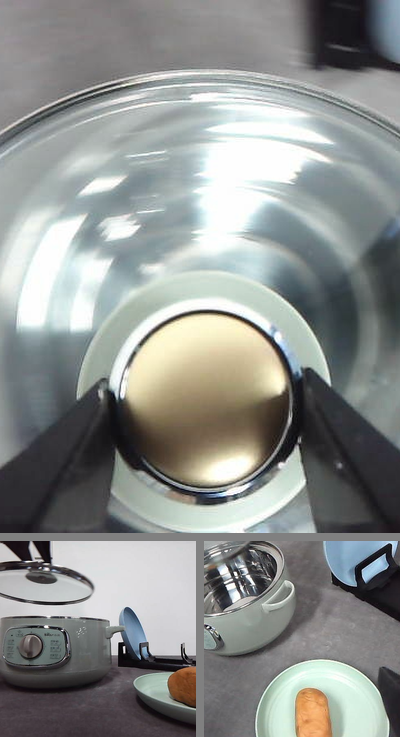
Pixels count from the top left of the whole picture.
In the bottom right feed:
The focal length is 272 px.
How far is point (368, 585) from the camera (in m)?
0.589
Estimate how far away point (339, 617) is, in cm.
57.5
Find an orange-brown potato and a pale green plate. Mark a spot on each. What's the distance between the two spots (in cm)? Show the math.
Orange-brown potato: pixel (313, 719), depth ≈ 38.5 cm
Pale green plate: pixel (278, 708), depth ≈ 45.5 cm
Gap in the image plane ≈ 4.9 cm
Depth gap = 45.5 - 38.5 = 7.0 cm
Total distance = √(gap in the image plane² + depth gap²) = √(4.9² + 7.0²) = 8.5 cm
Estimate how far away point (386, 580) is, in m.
0.595
